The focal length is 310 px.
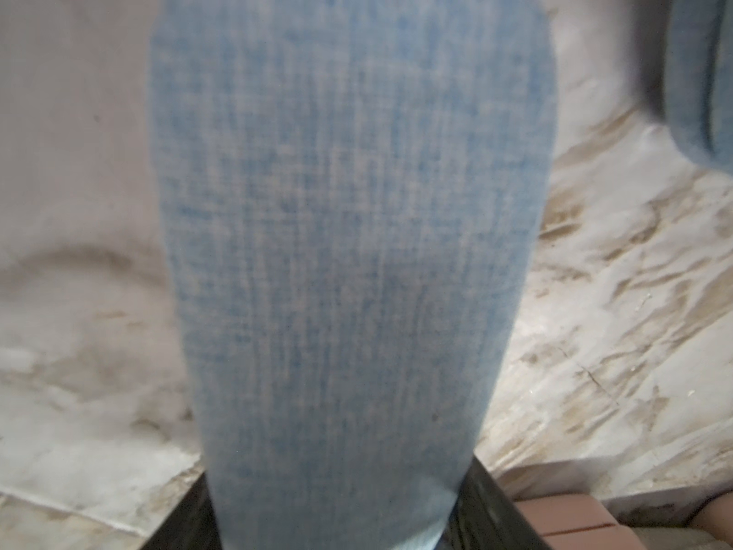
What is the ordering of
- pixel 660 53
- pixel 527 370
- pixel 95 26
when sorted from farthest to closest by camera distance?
1. pixel 527 370
2. pixel 660 53
3. pixel 95 26

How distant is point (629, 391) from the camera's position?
12.1cm

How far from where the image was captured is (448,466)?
0.218ft

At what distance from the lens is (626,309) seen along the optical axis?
103 mm

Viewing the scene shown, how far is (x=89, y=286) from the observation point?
0.216 feet

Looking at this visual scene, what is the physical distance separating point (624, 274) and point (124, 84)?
5.19 inches

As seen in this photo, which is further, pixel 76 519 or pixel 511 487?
pixel 511 487

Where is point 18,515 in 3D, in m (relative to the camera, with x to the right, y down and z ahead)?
(-0.110, 0.071, 0.086)

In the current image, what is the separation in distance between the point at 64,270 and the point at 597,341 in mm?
150

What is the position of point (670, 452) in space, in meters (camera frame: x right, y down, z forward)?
(0.132, 0.073, 0.144)

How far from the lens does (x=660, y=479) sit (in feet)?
0.499

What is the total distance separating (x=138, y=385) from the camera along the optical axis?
78 mm

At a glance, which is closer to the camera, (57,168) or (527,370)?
(57,168)

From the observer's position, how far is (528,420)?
0.116 m

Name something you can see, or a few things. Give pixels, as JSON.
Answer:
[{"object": "blue glasses case", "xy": [351, 238]}]

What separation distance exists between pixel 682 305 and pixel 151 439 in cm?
17.1

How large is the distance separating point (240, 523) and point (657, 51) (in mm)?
125

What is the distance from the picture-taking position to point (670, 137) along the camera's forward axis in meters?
0.081
